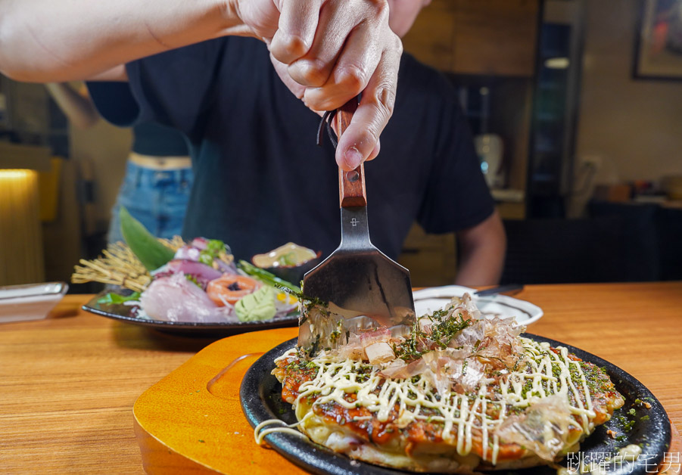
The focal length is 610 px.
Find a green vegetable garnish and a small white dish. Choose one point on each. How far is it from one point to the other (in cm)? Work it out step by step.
Green vegetable garnish: pixel (144, 243), depth ≈ 72.5 cm
Small white dish: pixel (483, 303), depth ≈ 66.5 cm
Offset across the image ≈ 39.2 cm
Depth offset = 72.5 - 66.5 = 6.0 cm
Straight-line distance = √(offset across the image² + depth offset²) = √(39.2² + 6.0²) = 39.7 cm
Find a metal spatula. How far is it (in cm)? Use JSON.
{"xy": [355, 271], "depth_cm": 48.2}
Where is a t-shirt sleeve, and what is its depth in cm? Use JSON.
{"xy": [454, 175], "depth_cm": 102.2}
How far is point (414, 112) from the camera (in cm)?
99.5
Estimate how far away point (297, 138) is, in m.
0.944
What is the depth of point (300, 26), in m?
0.449
